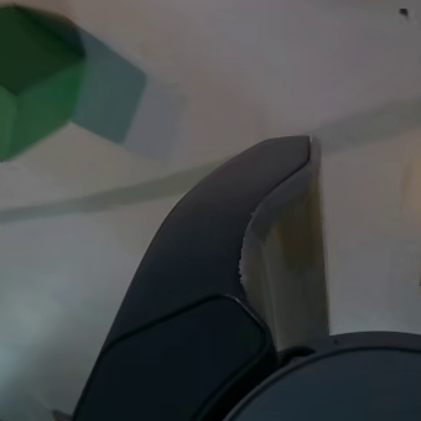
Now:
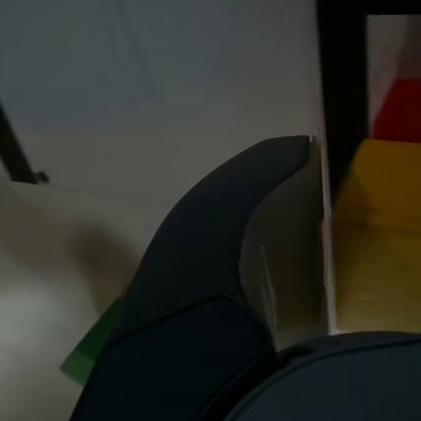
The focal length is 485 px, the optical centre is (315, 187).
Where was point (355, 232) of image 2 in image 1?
moved
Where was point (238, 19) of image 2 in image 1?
out of view
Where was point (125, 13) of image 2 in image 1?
out of view
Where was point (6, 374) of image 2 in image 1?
out of view
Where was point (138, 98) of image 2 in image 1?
out of view
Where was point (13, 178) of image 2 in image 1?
out of view
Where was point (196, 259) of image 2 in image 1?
on the gripper
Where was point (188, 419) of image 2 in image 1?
on the gripper
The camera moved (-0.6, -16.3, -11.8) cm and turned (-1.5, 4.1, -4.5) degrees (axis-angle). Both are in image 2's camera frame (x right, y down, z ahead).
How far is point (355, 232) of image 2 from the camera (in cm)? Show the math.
Same point in image 1: it moved, so can't triangulate
Estimated depth: about 11.3 cm
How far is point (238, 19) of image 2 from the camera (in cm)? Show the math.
Same point in image 1: out of view, so can't triangulate
Estimated depth: about 17.8 cm
